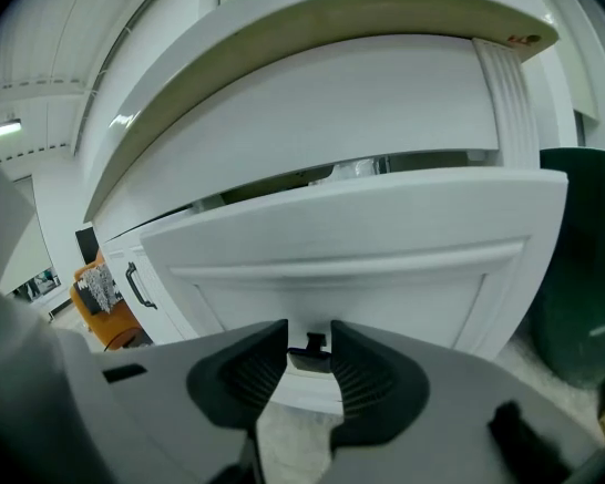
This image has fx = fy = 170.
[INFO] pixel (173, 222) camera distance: 0.168 meters
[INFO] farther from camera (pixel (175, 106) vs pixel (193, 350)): pixel (175, 106)
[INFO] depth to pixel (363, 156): 0.096 meters
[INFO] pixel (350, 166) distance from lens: 0.108 meters
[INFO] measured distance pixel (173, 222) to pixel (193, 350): 0.167 meters
